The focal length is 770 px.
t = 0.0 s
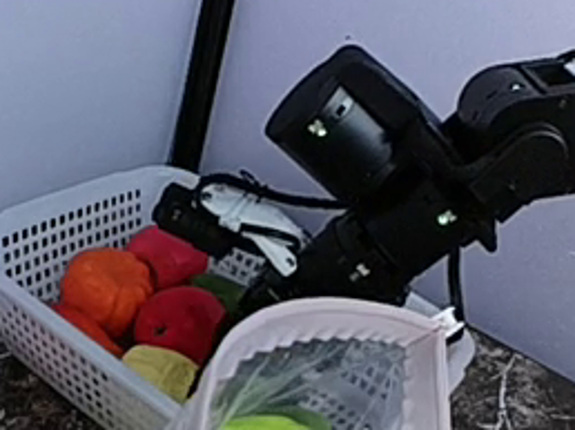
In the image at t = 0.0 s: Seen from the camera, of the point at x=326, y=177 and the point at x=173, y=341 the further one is the point at x=173, y=341.
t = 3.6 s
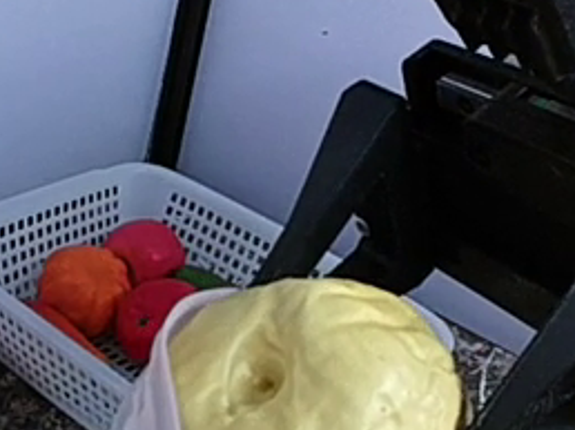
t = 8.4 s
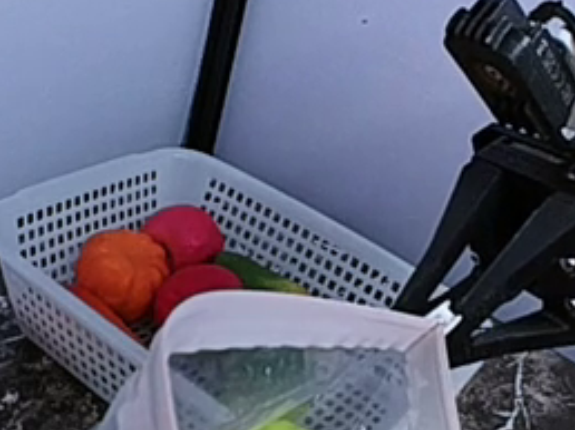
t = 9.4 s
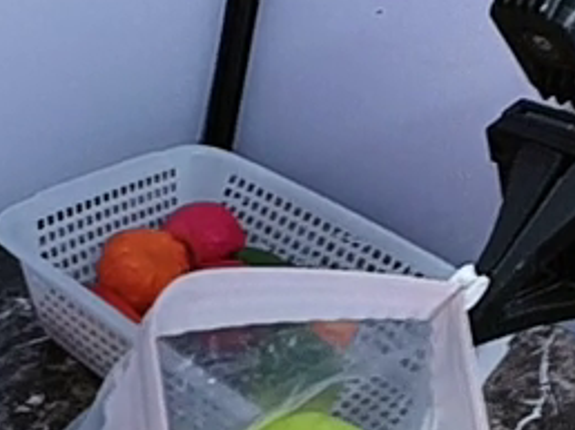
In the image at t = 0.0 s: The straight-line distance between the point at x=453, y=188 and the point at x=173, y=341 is ten inches.
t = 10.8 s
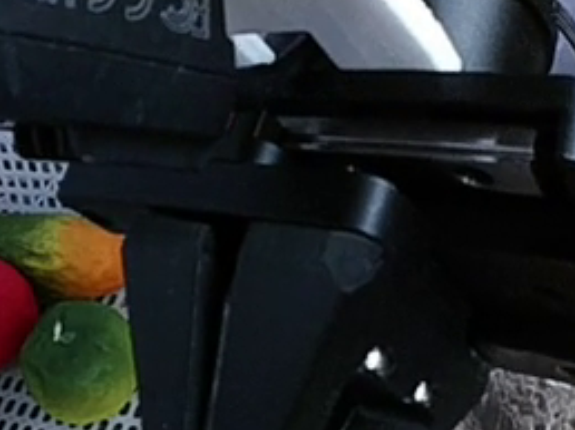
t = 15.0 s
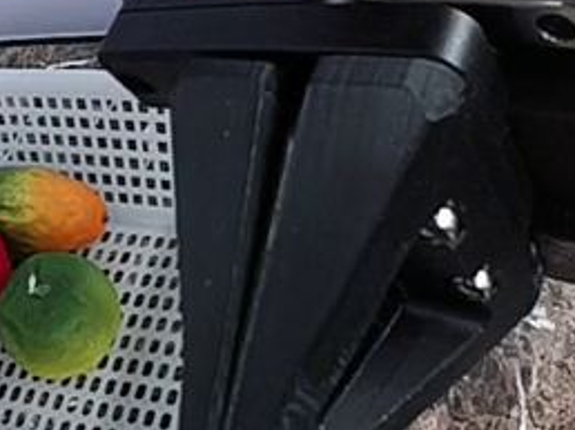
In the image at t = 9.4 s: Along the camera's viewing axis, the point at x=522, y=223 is eleven inches out.
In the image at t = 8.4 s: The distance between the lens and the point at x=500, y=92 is eleven inches.
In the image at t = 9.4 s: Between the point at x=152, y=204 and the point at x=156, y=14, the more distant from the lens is the point at x=156, y=14.
